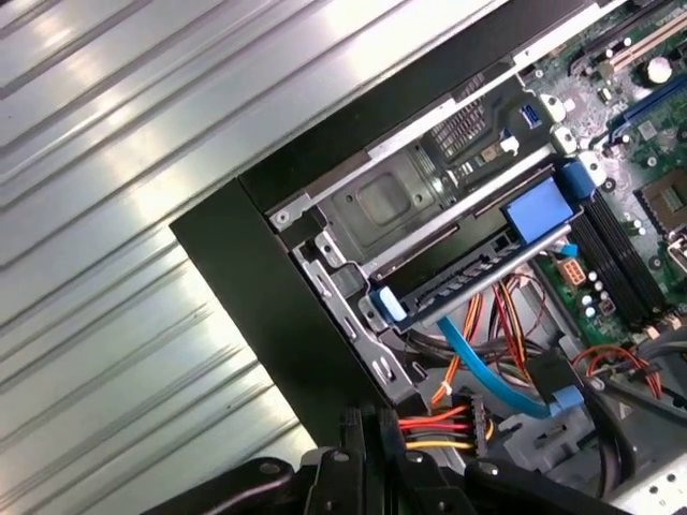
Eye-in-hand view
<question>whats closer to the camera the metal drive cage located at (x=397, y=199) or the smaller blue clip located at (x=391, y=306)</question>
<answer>the smaller blue clip</answer>
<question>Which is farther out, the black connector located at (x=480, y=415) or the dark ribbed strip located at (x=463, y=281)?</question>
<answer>the dark ribbed strip</answer>
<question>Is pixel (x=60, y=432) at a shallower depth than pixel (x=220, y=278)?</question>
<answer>nope</answer>
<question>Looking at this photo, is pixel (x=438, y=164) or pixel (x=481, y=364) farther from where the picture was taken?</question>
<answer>pixel (x=438, y=164)</answer>
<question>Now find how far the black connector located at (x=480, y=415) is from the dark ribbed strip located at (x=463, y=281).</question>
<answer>61 millimetres</answer>
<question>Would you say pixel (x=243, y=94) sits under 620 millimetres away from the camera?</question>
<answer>yep</answer>
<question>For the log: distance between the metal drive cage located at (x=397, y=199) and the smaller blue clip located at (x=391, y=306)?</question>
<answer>177 millimetres</answer>
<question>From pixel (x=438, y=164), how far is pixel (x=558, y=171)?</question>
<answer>156 millimetres</answer>
